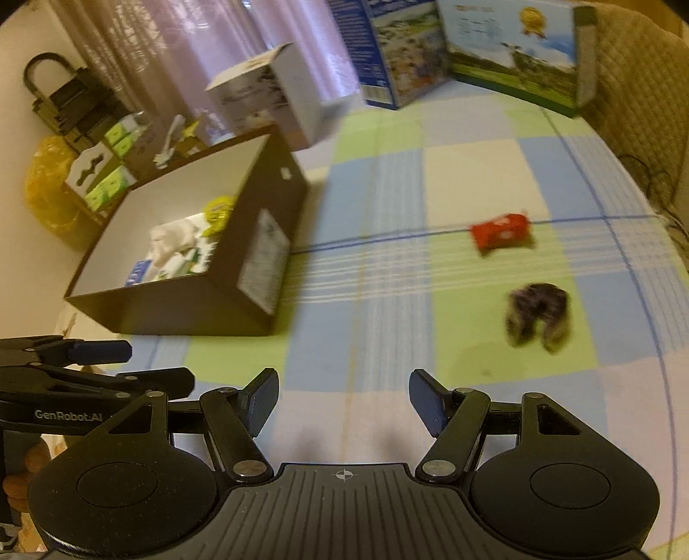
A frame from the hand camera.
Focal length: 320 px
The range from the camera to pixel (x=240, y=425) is 2.9 in.
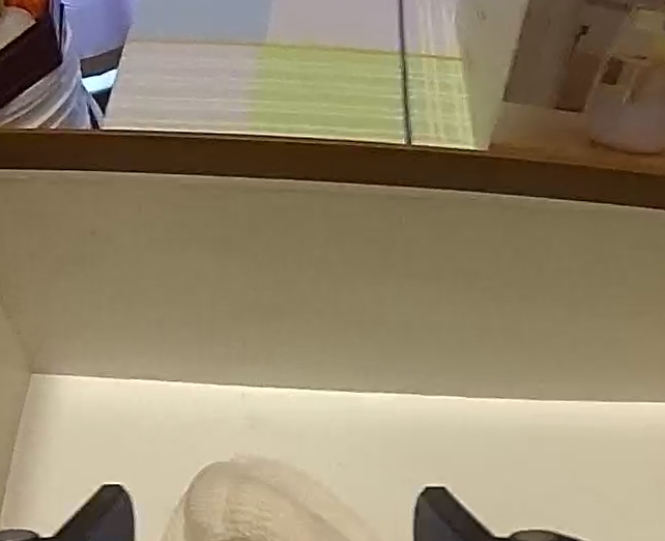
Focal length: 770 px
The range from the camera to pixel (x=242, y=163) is 7.0 in.
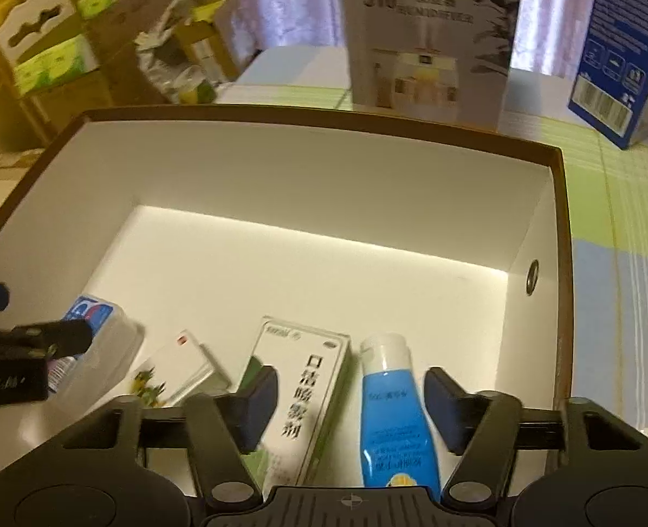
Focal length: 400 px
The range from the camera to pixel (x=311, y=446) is 7.2 in.
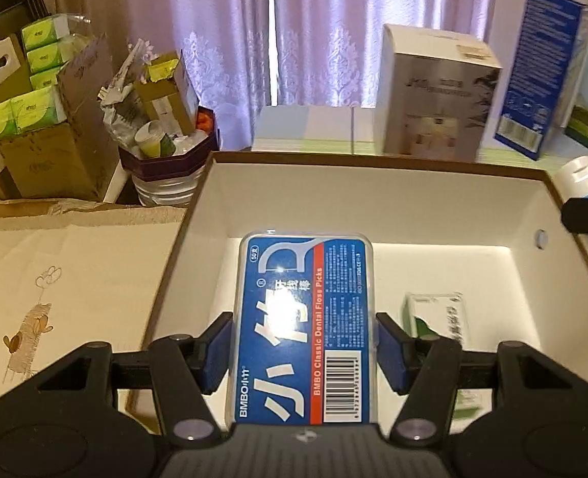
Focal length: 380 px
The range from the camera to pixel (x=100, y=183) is 36.2 in.
